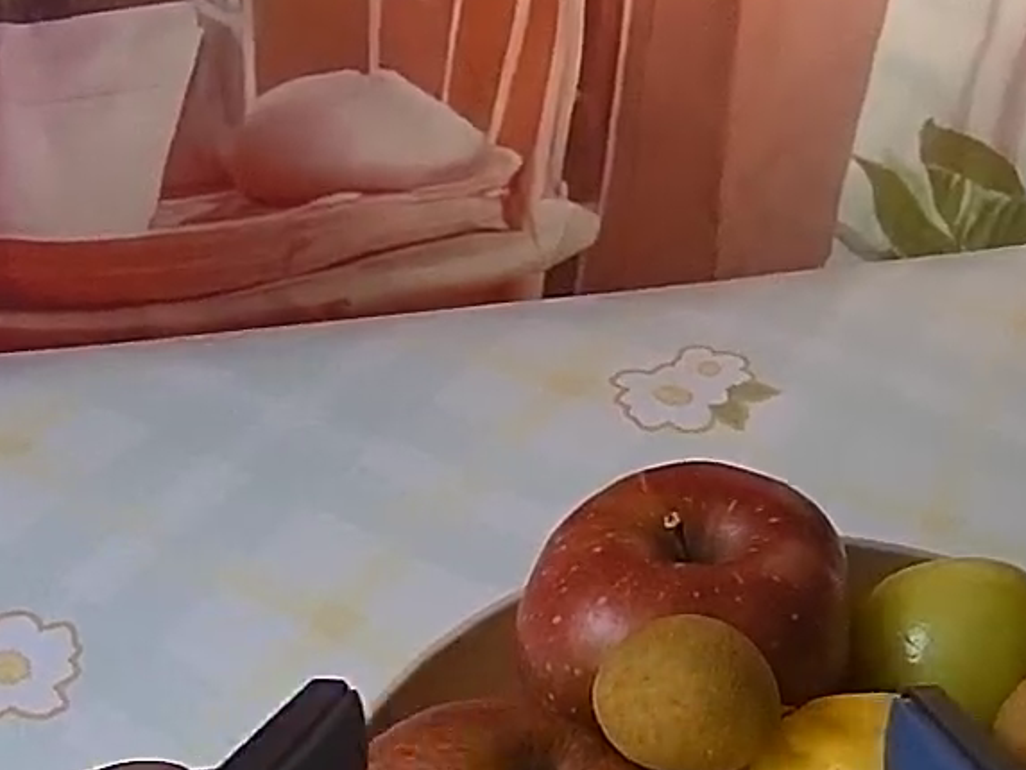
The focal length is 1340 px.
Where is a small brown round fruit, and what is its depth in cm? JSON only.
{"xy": [686, 697], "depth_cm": 19.9}
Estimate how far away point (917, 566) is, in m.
0.255
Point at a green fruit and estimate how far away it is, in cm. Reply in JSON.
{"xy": [960, 625], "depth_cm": 24.1}
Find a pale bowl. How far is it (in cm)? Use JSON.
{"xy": [450, 656], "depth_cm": 25.1}
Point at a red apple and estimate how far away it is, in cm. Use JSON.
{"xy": [683, 598], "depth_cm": 22.4}
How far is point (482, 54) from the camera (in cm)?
44.7
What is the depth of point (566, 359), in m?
0.379
